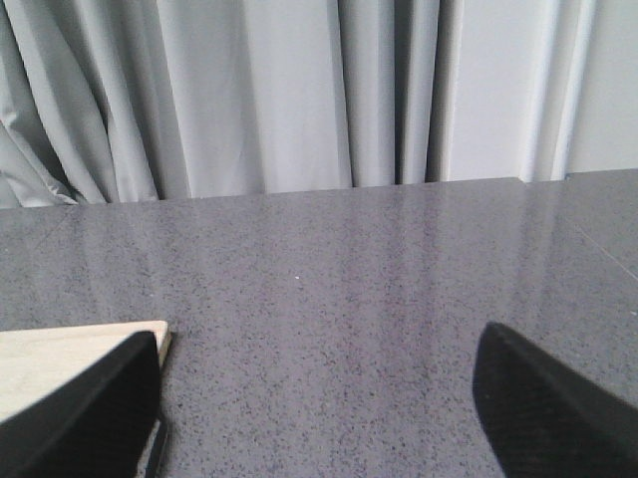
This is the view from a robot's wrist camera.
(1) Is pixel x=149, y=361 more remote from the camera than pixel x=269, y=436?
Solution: Nope
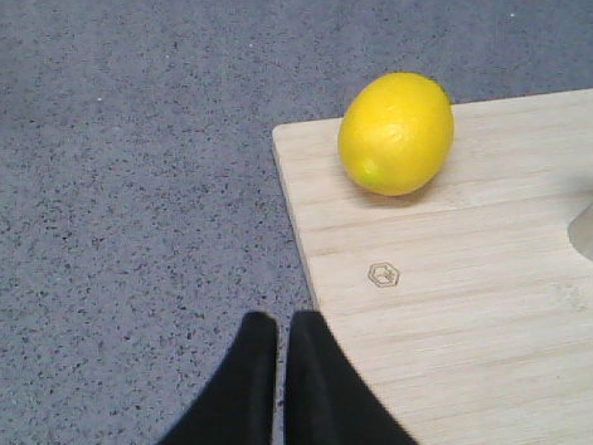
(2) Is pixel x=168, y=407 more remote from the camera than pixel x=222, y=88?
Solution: Nope
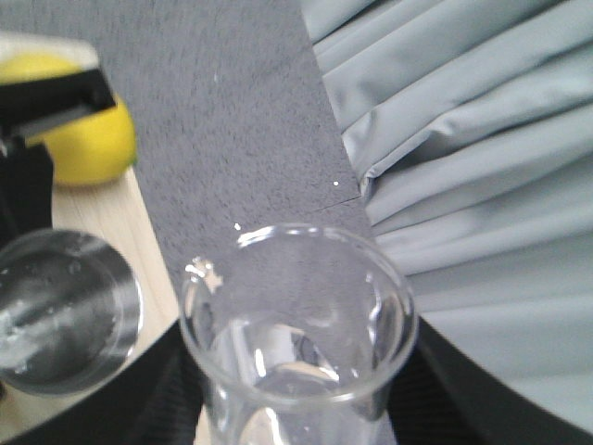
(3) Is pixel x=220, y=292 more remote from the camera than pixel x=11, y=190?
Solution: Nope
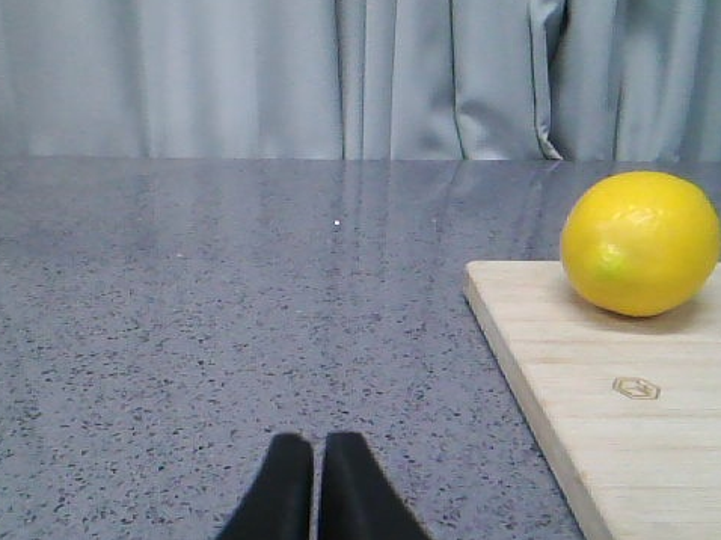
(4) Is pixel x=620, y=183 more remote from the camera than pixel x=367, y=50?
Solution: Nope
